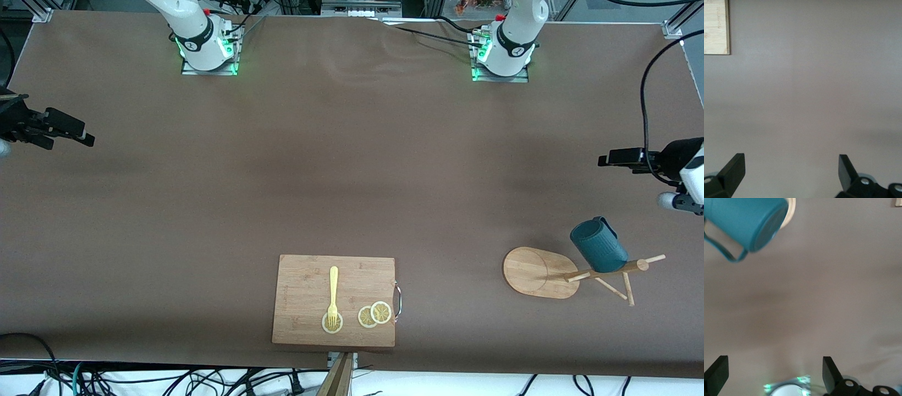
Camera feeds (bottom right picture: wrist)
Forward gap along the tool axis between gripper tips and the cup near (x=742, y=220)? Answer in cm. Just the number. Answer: 3.6
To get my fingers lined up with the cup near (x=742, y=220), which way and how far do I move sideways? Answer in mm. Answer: 42 left
